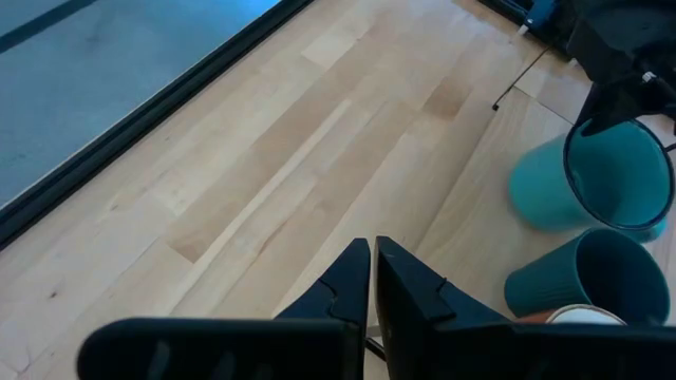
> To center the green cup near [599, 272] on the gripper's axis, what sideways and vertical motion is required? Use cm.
22.2 centimeters right / 11.6 centimeters down
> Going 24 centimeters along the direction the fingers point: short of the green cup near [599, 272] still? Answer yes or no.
no
